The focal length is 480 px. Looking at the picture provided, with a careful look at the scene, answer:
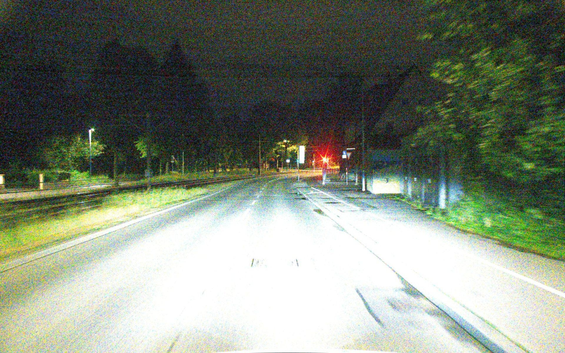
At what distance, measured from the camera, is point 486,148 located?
448 inches

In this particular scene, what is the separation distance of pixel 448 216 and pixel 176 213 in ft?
28.9

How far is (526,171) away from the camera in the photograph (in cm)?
925

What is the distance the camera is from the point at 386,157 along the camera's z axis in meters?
29.5

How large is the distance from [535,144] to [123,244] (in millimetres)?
8361

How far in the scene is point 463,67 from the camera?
487 inches

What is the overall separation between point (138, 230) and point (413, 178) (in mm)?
16740

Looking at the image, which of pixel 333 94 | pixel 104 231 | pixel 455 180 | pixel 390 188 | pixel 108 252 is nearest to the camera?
pixel 108 252

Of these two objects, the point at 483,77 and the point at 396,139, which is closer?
the point at 483,77

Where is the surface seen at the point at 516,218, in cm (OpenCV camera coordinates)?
(468, 88, 971)

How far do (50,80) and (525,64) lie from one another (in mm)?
62074

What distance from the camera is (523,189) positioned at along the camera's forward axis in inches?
436

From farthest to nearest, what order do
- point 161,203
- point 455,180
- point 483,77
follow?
point 161,203 > point 455,180 > point 483,77

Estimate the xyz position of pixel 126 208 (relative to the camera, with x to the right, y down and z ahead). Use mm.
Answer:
(-5147, 1079, 15274)

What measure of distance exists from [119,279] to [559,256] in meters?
6.61

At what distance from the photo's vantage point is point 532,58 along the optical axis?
10861mm

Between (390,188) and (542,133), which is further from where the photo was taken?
(390,188)

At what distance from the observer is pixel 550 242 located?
8229 millimetres

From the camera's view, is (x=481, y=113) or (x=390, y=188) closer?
(x=481, y=113)

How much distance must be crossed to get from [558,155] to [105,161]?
7059cm

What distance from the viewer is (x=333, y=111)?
248ft

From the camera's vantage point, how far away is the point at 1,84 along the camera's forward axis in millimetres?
23246

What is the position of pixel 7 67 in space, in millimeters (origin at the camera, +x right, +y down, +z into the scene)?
(-12599, -4549, 21426)
